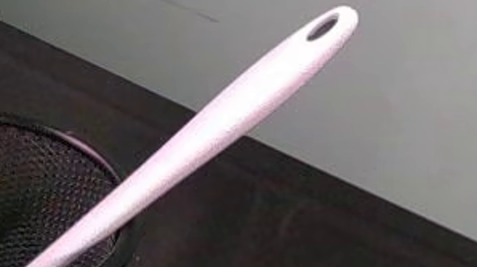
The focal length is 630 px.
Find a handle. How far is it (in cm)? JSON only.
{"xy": [260, 90], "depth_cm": 17.6}
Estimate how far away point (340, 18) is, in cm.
17.7
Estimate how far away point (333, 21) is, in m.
0.180
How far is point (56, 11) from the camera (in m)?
0.842
